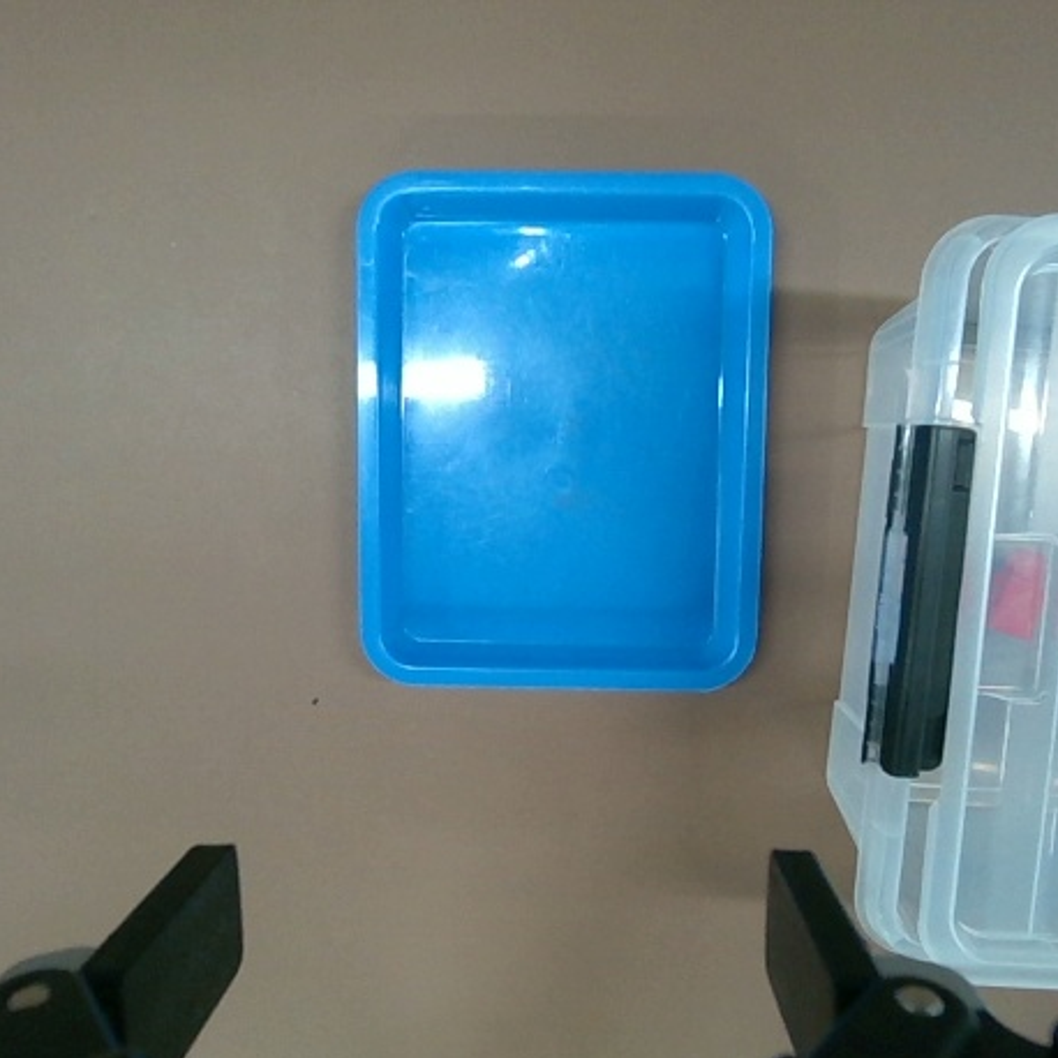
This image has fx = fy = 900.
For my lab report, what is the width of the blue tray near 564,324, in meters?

Maybe 0.266 meters.

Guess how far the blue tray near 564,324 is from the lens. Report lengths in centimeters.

Roughly 60.0 centimeters.

